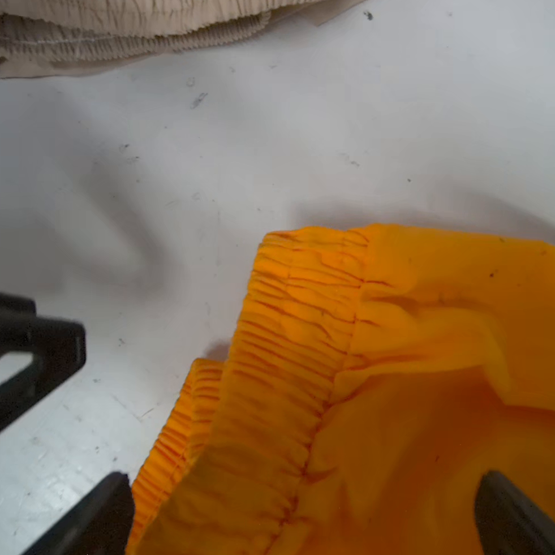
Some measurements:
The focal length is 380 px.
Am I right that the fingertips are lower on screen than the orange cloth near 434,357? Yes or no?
Yes.
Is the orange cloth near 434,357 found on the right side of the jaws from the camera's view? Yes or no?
yes
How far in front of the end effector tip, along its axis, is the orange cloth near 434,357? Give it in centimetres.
6.5 centimetres from the fingertips.
